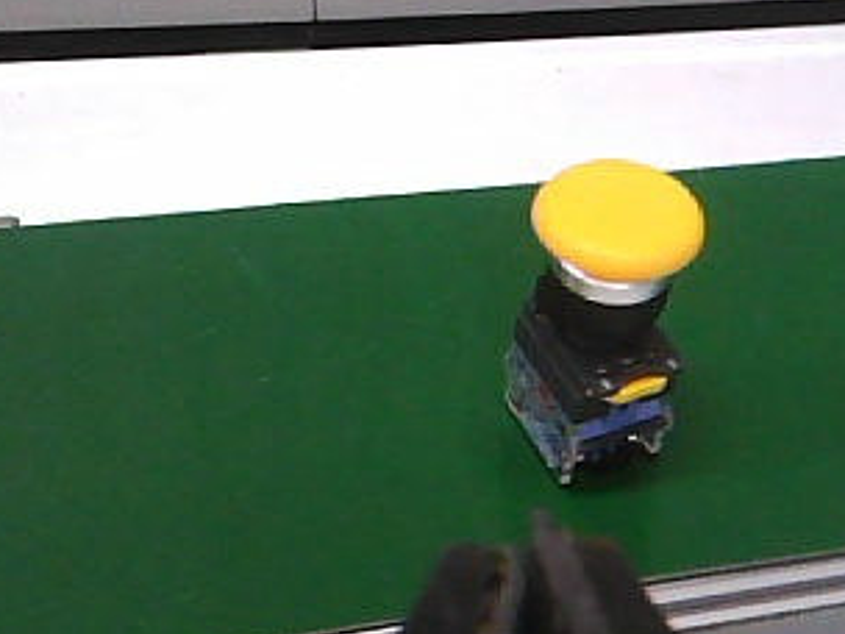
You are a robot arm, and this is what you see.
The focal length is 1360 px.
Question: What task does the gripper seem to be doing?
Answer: Approaching a push-button switch, perhaps to pick it up

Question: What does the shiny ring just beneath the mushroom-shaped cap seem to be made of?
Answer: The ring seems to be made of metal.

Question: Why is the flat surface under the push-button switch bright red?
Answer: The surface under the switch is not red; it is green.

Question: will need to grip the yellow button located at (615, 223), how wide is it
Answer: 3.7 cm

